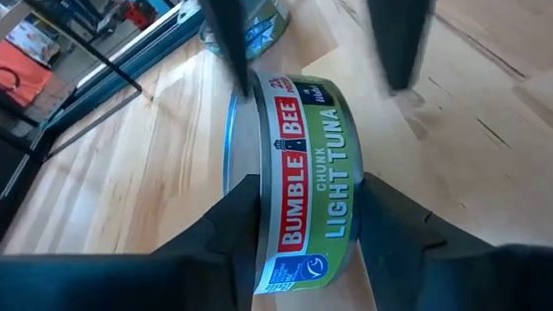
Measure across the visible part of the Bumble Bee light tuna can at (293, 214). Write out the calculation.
Real size ≈ 6.8 cm
Edges: (293, 76), (293, 289)
Size in pixels = 289 - 76 = 213 px
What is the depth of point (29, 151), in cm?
40.0
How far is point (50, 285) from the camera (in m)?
0.035
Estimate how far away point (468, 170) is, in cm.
11.7
